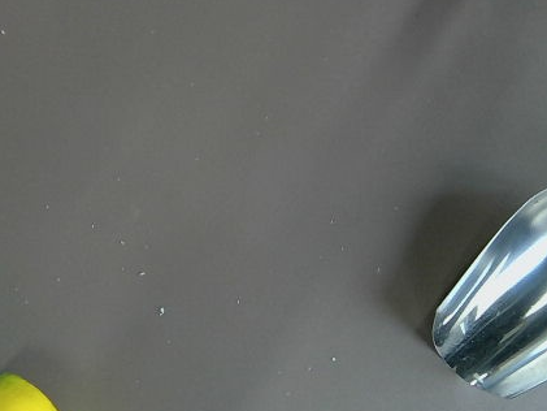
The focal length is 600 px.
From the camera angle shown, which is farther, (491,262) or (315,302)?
(315,302)

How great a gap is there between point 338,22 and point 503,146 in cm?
14.2

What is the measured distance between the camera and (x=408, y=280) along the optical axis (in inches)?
15.36

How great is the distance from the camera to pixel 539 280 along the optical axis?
0.37 metres

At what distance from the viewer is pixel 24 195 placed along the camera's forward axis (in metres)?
0.40

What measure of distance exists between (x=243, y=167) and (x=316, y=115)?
0.200ft

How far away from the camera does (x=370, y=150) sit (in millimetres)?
403

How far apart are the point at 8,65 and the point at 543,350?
396mm

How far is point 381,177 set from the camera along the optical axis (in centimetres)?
40.1

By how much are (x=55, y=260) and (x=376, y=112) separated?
0.23 metres

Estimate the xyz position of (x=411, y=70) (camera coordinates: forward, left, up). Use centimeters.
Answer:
(41.2, -9.5, 9.3)

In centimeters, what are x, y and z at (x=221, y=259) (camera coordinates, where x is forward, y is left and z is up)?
(39.4, 3.4, -3.5)

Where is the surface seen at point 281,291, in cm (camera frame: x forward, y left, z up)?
(39.0, -0.5, -5.6)

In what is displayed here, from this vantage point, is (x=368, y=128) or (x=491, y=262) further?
(x=368, y=128)

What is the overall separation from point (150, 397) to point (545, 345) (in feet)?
0.81

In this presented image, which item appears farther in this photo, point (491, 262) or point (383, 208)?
point (383, 208)

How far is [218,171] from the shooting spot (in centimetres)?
40.3

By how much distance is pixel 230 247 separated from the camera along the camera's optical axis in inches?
15.55

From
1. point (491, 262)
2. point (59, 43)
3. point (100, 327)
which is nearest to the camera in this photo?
point (491, 262)

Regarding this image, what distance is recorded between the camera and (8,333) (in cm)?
38.9

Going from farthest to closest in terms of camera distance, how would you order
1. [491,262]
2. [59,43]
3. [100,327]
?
[59,43], [100,327], [491,262]

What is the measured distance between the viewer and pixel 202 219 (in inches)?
15.67

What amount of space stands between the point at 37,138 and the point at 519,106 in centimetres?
32.8
